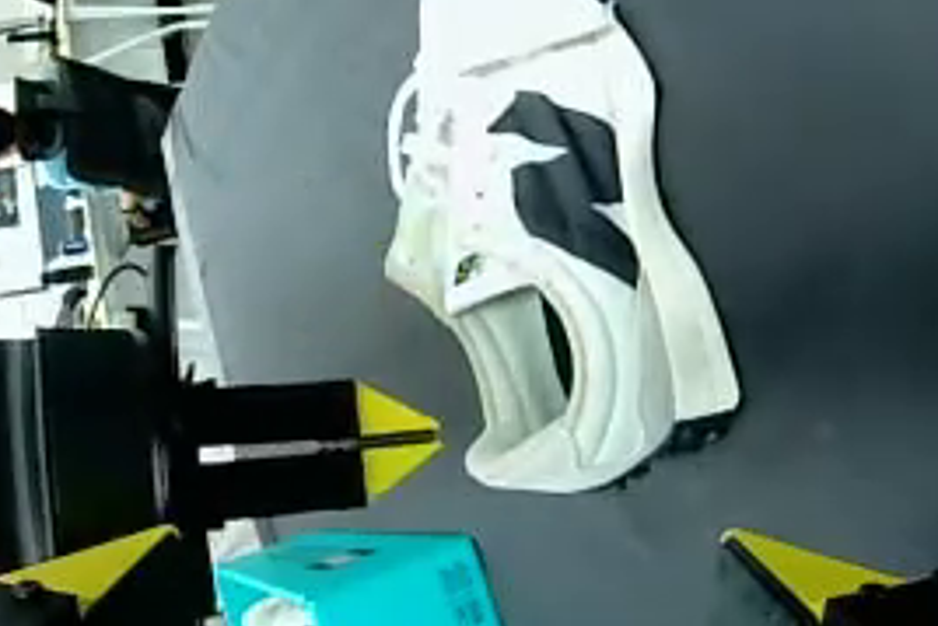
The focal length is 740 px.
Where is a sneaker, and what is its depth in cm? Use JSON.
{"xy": [540, 246], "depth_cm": 30.5}
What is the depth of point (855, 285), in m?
0.268
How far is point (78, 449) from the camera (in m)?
0.168
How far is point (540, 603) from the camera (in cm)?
47.9
